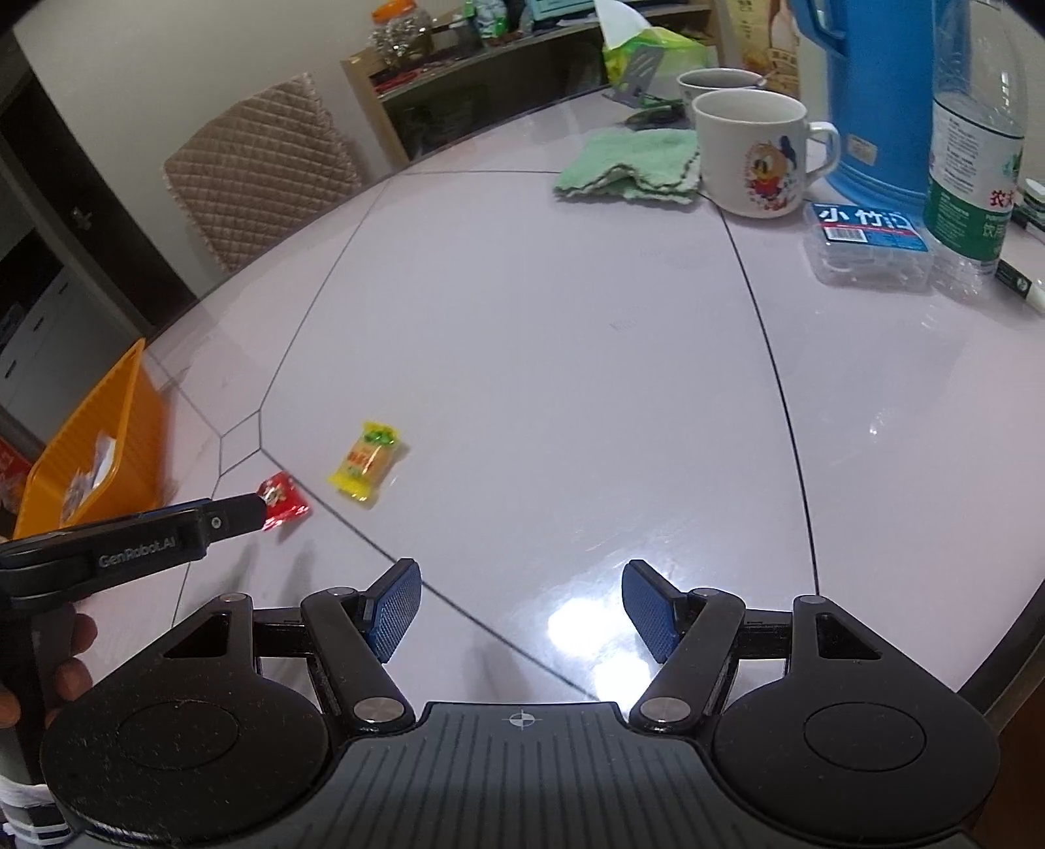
- To drag the orange tray at (125, 405) toward the middle of the image, which side of it do you hold, right or left?
(A) left (B) right
- B
- Does a leftward nudge carry the orange tray at (125, 405) toward the centre or away from the centre of the image?
(A) away from the centre (B) toward the centre
- A
